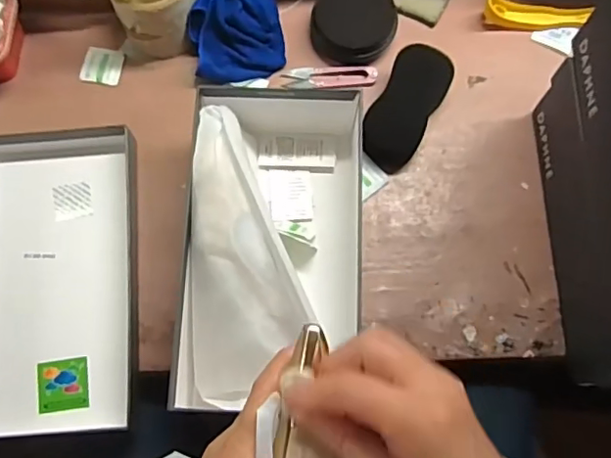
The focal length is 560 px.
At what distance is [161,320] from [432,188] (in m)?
0.314

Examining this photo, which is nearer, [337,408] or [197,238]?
[337,408]

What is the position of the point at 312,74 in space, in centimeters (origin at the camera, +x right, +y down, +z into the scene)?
(0.7, -16.9, 62.8)

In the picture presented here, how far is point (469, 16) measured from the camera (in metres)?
0.650

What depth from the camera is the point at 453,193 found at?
23.49 inches

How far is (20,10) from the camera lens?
0.616 m

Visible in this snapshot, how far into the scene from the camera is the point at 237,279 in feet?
1.587

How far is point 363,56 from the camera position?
0.613 m

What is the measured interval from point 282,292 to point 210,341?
3.05 inches

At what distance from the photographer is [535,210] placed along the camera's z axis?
1.934 feet

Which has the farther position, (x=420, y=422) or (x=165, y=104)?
(x=165, y=104)

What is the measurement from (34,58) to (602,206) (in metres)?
0.609

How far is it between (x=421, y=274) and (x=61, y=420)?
38.1 cm

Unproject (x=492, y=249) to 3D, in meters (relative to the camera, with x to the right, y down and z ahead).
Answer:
(0.190, 0.022, 0.579)

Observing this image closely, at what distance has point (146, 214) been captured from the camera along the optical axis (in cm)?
58.8

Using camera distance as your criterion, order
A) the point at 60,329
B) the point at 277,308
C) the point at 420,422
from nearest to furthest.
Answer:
the point at 420,422 < the point at 277,308 < the point at 60,329

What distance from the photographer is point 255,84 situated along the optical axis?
0.624 meters

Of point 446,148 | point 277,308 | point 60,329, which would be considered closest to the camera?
point 277,308

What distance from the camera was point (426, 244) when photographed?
58.0cm

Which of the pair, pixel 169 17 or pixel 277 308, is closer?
pixel 277 308

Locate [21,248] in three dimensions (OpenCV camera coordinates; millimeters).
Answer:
(-296, 21, 567)

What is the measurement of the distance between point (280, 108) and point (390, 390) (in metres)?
0.411

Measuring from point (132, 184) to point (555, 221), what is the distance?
431mm
